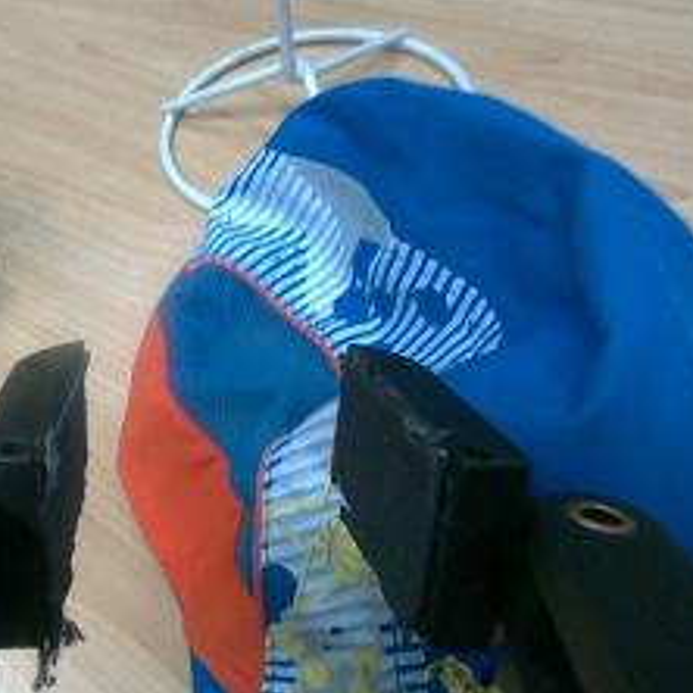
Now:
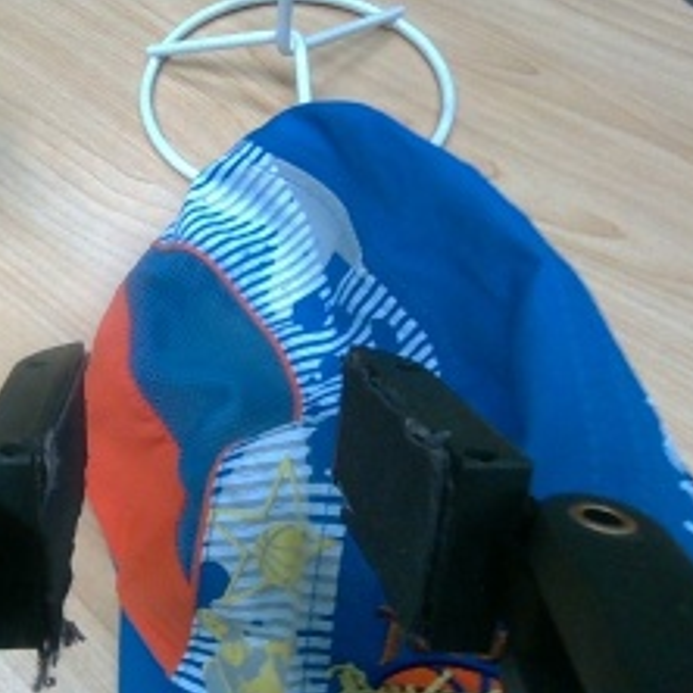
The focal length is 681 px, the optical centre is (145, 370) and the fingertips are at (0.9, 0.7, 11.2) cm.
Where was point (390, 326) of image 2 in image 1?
[436, 292]
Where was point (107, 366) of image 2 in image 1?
[146, 390]
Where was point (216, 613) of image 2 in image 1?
[289, 627]
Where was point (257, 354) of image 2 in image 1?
[299, 355]
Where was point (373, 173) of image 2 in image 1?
[391, 140]
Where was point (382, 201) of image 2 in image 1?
[406, 167]
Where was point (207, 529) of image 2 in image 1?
[263, 529]
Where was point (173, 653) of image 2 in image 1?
[249, 688]
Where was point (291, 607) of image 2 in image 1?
[371, 605]
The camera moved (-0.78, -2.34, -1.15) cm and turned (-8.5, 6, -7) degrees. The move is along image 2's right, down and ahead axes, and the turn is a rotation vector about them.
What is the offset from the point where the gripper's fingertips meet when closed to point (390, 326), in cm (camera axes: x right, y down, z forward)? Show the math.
In image 1: (436, 292)
Lens distortion: small
With the camera's turn undone = (436, 292) rotated by (8.5, -6, 7) degrees = (374, 224)
Disparity in y = 224 - 326 = -102 px
Pixels from centre = 224 - 370 = -146 px
Depth = (focal length * move down - pixels from centre * move ahead) / disparity = (681 * (-2.34) - (-146) * (-1.15)) / (-102) = (-1593.54 - 167.9) / (-102) = -1761.44 / (-102) = 17.3 cm
Right of the camera = (x - centre x) * depth / focal length = (390 - 145) * 17.3 / 681 = 6.2 cm
Down from the camera = (y - centre y) * depth / focal length = (326 - 370) * 17.3 / 681 = -1.1 cm
From the fingertips = (right, down, depth) - fingertips = (6.2, -1.1, 17.3) - (0.9, 0.7, 11.2) = (5.3, -1.8, 6.1) cm
Between the fingers? no
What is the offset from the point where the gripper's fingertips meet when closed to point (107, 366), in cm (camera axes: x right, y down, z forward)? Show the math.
In image 1: (146, 390)
Lens distortion: small
With the camera's turn undone = (146, 390) rotated by (8.5, -6, 7) degrees = (78, 284)
Disparity in y = 284 - 366 = -82 px
Pixels from centre = 284 - 370 = -86 px
Depth = (focal length * move down - pixels from centre * move ahead) / disparity = (681 * (-2.34) - (-86) * (-1.15)) / (-82) = (-1593.54 - 98.9) / (-82) = -1692.44 / (-82) = 20.6 cm
Right of the camera = (x - centre x) * depth / focal length = (107 - 145) * 20.6 / 681 = -1.1 cm
Down from the camera = (y - centre y) * depth / focal length = (366 - 370) * 20.6 / 681 = -0.1 cm
From the fingertips = (right, down, depth) - fingertips = (-1.1, -0.1, 20.6) - (0.9, 0.7, 11.2) = (-2.0, -0.8, 9.4) cm
Between the fingers? no
